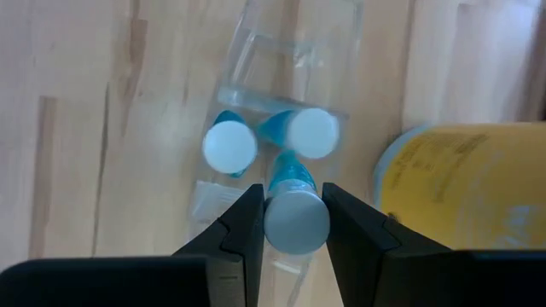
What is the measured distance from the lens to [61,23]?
193mm

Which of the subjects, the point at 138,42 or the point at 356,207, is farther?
the point at 138,42

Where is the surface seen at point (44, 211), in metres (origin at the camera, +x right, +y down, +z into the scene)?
(-0.166, 0.045, 0.202)

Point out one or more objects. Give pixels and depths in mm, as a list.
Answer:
- white cap [297, 219]: 88 mm

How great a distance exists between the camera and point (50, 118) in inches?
7.76

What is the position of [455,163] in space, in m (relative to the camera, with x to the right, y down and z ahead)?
(0.097, 0.006, 0.146)

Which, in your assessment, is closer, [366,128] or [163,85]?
[163,85]

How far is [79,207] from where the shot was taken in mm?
205

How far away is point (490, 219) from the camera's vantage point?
0.368 ft

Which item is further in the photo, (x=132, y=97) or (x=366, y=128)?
(x=366, y=128)

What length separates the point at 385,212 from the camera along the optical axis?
0.194m

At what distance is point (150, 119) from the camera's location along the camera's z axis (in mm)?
207

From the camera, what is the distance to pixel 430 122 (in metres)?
0.234

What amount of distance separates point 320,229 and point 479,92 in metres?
0.236

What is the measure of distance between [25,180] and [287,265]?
20.7 cm

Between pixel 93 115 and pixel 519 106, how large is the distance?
1.157 ft

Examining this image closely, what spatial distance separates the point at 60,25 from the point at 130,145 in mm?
95

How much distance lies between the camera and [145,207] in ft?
0.695
